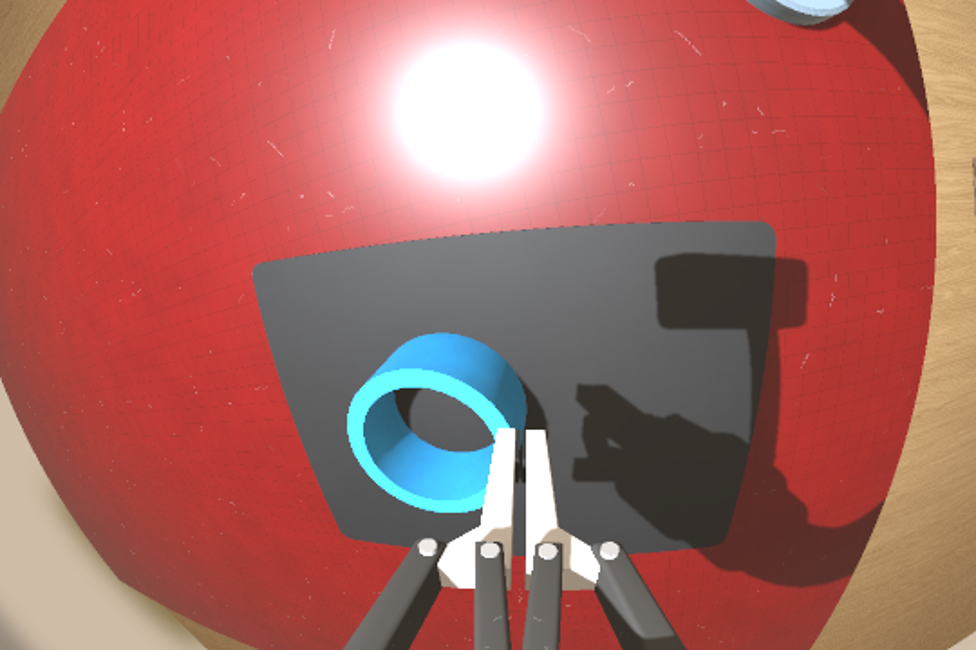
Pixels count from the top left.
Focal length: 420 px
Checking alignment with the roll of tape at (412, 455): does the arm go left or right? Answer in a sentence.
From the hand's current position, the roll of tape at (412, 455) is to the left.
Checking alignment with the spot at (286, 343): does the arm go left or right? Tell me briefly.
The spot at (286, 343) lies to the gripper's left.
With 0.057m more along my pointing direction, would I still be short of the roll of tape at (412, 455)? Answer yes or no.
yes
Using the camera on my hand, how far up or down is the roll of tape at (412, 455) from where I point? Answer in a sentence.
Aligning the fingers with the roll of tape at (412, 455), as seen in the wrist camera, takes a vertical move of 0.080m down.
